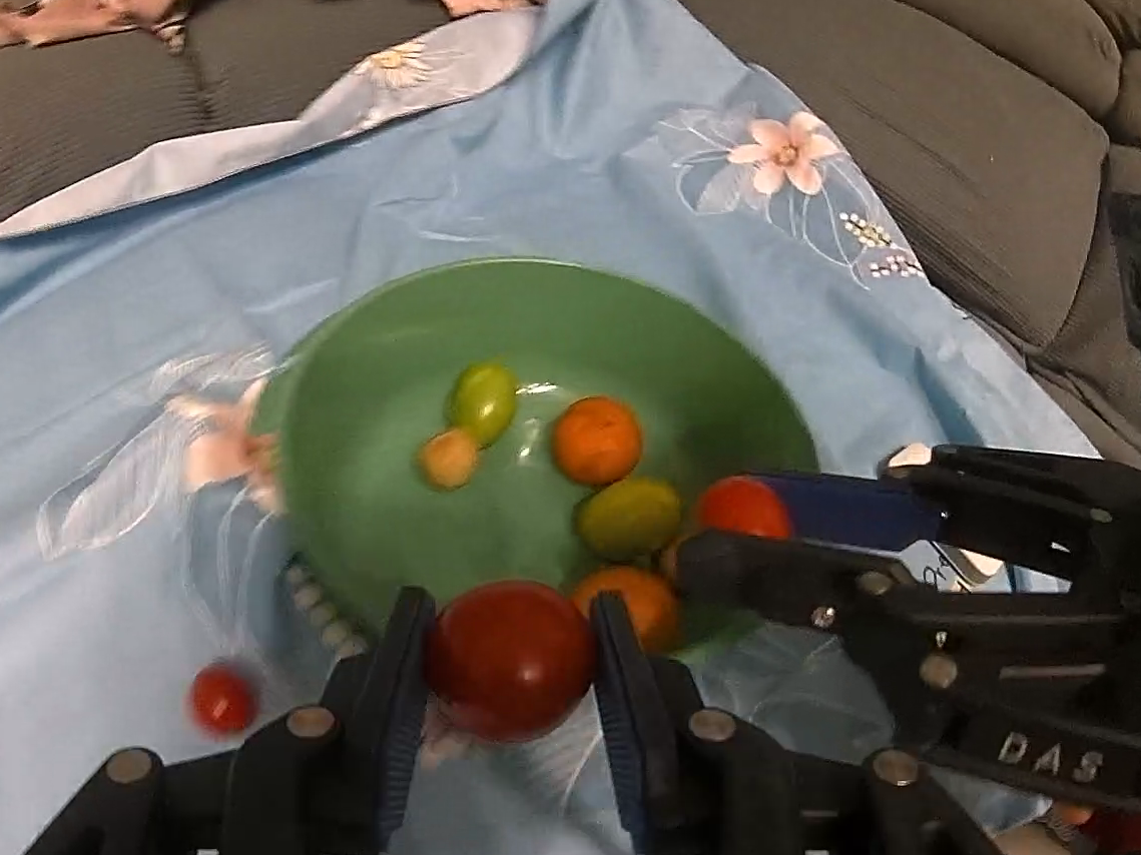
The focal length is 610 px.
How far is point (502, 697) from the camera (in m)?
0.10
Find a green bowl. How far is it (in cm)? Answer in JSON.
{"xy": [353, 406], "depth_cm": 26.2}
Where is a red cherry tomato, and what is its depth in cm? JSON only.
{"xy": [508, 650], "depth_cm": 9.9}
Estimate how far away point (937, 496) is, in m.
0.14
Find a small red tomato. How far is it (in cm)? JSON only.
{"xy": [742, 506], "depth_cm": 14.4}
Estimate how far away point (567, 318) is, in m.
0.30
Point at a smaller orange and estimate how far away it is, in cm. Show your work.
Location: (597, 443)
Opposite edges: (553, 455), (639, 426)
Span in pixels = √((639 − 553)² + (455 − 426)²) = 91 px
Physical span ≈ 4.2 cm
Distance = focal length × physical span / span in pixels = 610 × 4.2 / 91 = 28.2 cm
